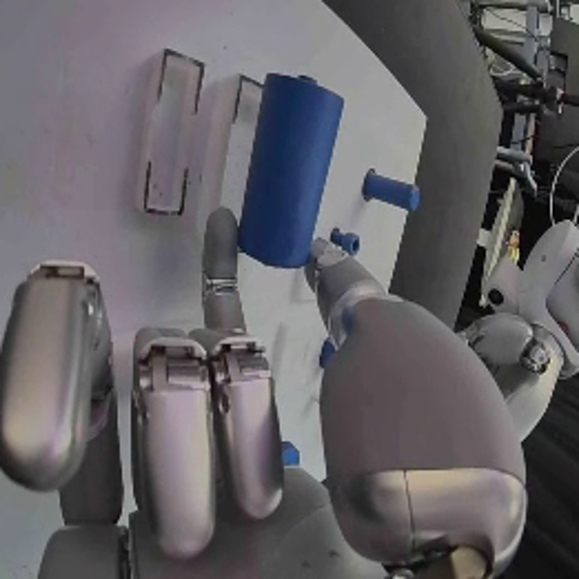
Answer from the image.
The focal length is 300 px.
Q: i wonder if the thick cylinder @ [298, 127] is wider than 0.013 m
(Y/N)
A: Y.
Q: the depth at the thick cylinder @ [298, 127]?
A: Roughly 0.103 m.
